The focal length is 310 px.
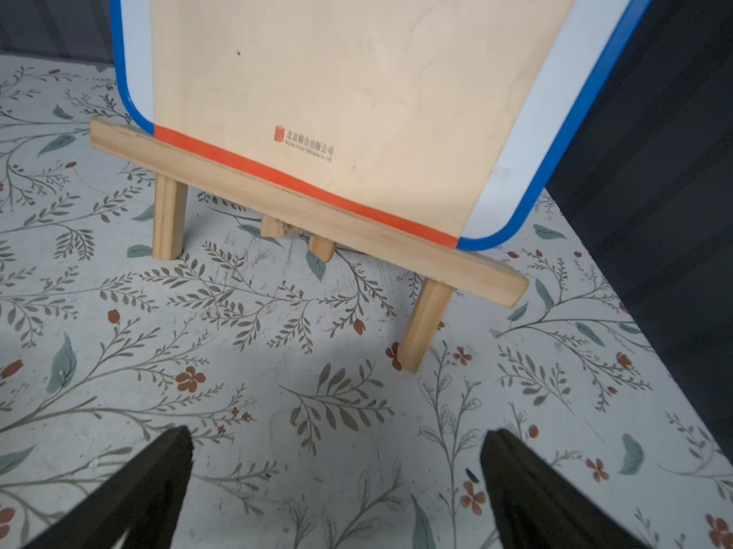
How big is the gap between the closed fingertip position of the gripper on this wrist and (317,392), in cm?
10.0

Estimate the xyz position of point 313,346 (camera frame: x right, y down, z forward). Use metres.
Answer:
(-0.037, 0.045, 0.206)

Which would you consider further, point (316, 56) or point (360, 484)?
point (360, 484)

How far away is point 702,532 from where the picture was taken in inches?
8.12

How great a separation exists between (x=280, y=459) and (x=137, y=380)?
92mm

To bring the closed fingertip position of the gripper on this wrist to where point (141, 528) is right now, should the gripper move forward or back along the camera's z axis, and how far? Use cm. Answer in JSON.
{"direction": "back", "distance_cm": 2.1}

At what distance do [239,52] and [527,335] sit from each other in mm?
260

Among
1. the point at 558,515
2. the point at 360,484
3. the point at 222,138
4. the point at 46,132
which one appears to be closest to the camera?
the point at 558,515

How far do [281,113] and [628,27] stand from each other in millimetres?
129

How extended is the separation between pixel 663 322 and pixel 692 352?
2.9 centimetres

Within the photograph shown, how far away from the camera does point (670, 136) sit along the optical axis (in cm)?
30.8

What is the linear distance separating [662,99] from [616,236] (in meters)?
0.123

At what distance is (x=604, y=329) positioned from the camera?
11.09 inches

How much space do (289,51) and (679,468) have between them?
1.091 ft

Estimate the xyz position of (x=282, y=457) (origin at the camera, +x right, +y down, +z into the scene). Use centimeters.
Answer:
(-4.7, 9.3, 16.7)

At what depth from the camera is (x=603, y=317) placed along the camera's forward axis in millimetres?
289

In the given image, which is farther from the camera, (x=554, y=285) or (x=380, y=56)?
(x=554, y=285)

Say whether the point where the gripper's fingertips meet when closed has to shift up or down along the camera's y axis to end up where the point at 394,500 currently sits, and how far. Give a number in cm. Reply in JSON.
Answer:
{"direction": "down", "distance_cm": 6.5}

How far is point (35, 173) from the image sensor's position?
0.739ft

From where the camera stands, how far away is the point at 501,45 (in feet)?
0.363

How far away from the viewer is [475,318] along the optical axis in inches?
9.93

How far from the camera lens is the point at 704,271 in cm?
27.9

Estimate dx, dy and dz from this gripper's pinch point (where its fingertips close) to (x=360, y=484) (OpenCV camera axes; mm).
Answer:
(3, 58, 74)

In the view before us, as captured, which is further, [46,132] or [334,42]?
[46,132]

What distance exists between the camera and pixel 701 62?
0.289 metres

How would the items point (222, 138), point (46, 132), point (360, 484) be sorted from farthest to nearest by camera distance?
1. point (46, 132)
2. point (360, 484)
3. point (222, 138)

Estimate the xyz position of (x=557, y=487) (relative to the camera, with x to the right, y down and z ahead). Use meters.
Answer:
(0.041, 0.043, 0.072)
